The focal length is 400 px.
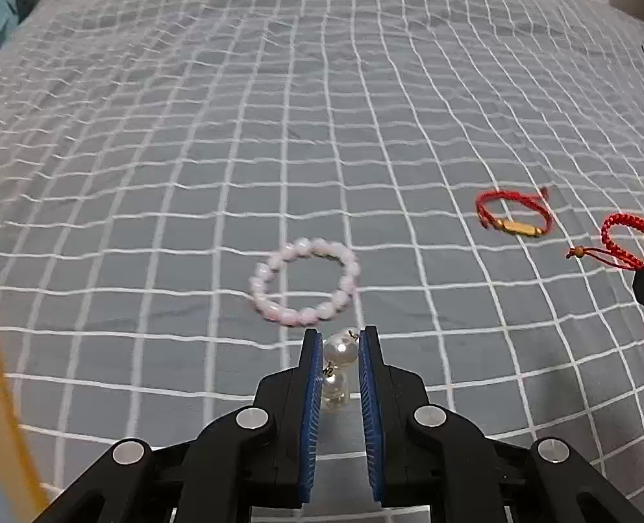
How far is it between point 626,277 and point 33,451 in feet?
1.57

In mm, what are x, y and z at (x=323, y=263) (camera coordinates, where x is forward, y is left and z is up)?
(284, -1, -1)

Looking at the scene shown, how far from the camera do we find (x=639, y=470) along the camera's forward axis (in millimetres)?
181

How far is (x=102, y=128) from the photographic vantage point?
1.328 ft

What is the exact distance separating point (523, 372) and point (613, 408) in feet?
0.27

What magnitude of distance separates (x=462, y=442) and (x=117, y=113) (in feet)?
1.67

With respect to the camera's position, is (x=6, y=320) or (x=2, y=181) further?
(x=2, y=181)

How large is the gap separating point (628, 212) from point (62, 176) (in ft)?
1.97

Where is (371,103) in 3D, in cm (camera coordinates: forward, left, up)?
(44.5, -5.8, 18.7)

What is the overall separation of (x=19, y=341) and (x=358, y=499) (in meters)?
0.26

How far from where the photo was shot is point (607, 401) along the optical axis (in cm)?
21.6

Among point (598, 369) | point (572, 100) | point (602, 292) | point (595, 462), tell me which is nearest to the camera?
point (595, 462)

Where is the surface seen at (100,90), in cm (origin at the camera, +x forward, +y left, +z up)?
(47.6, 32.4, 24.3)

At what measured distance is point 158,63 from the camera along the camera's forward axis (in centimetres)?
51.9

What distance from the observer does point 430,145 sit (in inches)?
15.25

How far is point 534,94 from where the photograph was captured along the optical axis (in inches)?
19.84

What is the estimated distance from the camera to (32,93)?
0.48 metres

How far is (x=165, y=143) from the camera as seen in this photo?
37.8 cm

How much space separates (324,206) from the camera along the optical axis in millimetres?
318

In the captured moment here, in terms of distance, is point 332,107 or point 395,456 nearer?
point 395,456

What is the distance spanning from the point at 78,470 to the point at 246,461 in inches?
7.62

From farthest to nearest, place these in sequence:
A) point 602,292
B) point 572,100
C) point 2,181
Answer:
point 572,100 > point 2,181 > point 602,292

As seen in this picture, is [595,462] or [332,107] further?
[332,107]
